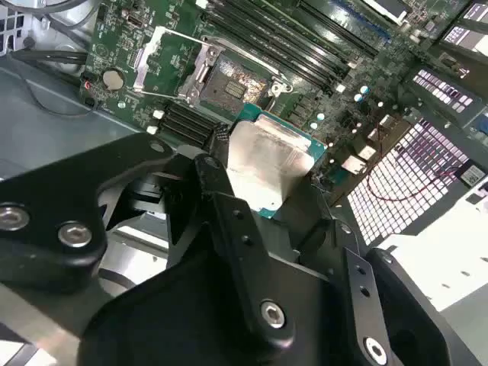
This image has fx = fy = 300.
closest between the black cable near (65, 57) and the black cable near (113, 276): The black cable near (65, 57)
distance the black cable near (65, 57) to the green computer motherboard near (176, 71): 115 millimetres
